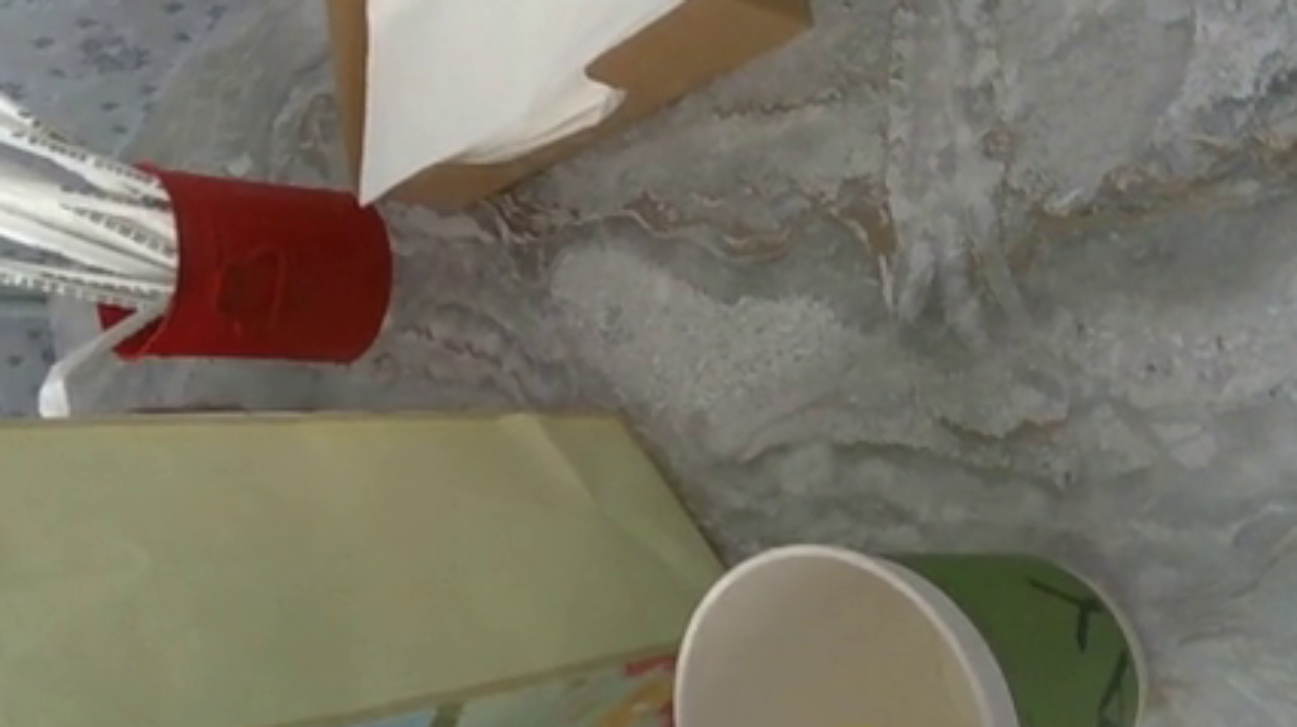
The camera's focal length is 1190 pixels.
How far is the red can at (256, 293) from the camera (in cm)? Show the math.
Real span ≈ 8.4 cm
Opposite edges: (249, 357), (270, 185)
Span in the image = √((270 − 249)² + (357 − 185)²) = 173 px
Depth = focal length × real span / span in the image = 1190 × 8.4 / 173 = 57.8 cm
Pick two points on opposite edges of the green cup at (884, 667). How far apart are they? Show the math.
Real span ≈ 12.6 cm
Opposite edges: (677, 683), (1141, 648)
Span in the image = √((1141 − 677)² + (683 − 648)²) = 465 px
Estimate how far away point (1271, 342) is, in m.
0.302
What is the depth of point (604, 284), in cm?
48.5
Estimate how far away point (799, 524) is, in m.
0.411
